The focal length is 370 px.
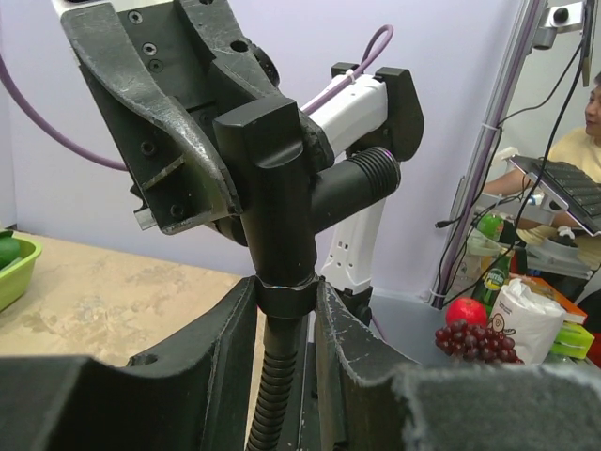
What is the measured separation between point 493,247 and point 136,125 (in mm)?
882

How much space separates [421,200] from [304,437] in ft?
1.789

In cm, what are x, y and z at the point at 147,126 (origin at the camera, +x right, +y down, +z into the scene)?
(-6.7, -4.3, 15.3)

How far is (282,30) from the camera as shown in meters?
0.724

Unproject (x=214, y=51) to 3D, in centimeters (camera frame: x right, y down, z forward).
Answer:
(-3.8, -7.3, 15.0)

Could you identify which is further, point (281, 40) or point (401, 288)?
point (401, 288)

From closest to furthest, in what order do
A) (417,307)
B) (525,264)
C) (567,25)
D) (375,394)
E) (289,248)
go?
(375,394) → (289,248) → (567,25) → (417,307) → (525,264)

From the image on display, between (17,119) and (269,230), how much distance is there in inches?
38.77

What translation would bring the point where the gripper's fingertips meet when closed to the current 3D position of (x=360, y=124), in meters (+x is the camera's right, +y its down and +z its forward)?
(0.066, -0.136, 0.246)

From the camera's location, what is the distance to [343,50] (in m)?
0.728

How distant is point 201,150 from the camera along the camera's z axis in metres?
0.105

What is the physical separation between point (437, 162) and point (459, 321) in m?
0.333

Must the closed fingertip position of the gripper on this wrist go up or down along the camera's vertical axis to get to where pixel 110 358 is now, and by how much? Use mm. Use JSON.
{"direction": "down", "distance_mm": 163}

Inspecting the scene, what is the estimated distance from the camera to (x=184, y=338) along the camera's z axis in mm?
87

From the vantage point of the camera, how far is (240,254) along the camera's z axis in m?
0.880

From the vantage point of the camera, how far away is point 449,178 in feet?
2.599

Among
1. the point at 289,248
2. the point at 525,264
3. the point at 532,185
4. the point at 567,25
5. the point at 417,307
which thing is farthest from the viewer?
the point at 525,264

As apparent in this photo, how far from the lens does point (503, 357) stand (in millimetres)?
626

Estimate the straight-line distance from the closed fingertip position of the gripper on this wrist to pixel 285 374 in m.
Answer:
0.035

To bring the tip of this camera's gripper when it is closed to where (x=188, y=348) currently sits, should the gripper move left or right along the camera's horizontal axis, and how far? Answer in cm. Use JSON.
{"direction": "left", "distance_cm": 1.8}

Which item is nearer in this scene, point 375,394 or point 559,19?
point 375,394

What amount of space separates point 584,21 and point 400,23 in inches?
12.18

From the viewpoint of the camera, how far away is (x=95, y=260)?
0.774 metres

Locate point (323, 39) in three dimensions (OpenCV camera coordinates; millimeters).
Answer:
(34, -375, 724)

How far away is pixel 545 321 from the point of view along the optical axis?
659 mm

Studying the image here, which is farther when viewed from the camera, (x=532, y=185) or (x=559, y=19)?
(x=559, y=19)

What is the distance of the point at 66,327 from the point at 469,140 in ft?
2.682
